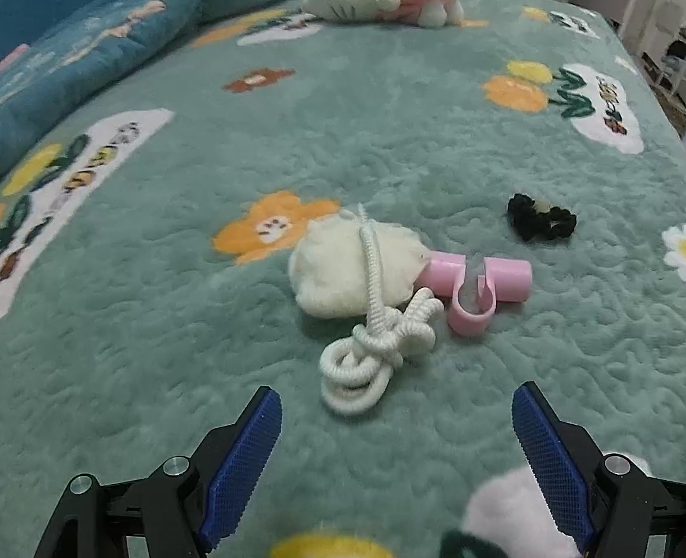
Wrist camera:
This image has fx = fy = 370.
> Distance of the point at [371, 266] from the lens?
The camera is 18.2 cm from the point at [371, 266].
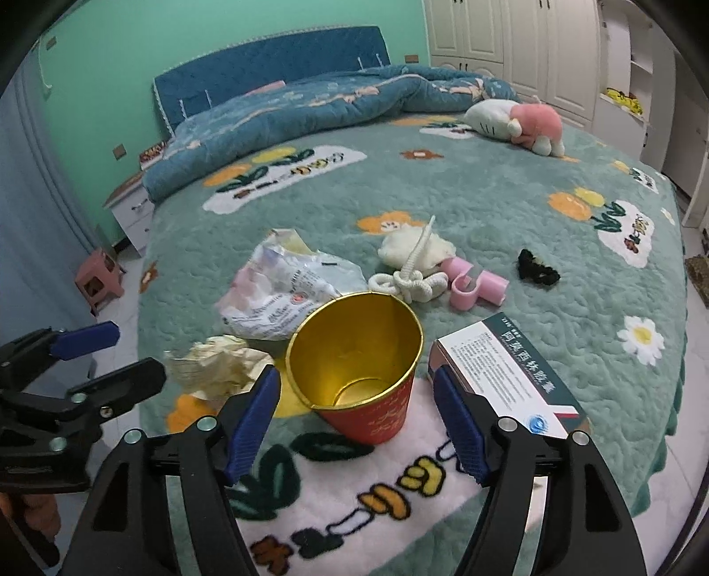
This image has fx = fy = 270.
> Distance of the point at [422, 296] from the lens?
The camera is 22.7 cm from the point at [422, 296].
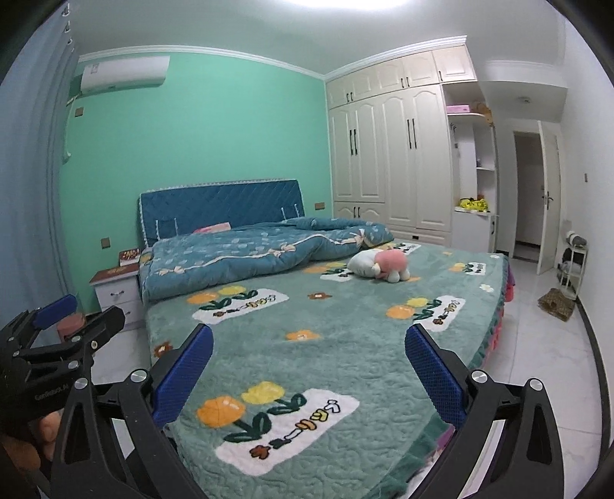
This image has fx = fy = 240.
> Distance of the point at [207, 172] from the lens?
The camera is 202.6 cm from the point at [207, 172].
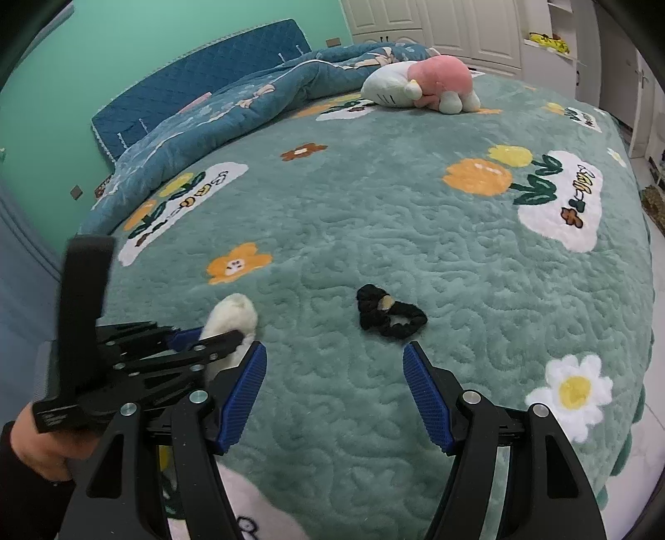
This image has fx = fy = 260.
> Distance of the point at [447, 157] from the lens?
The camera is 28.7 cm from the point at [447, 157].
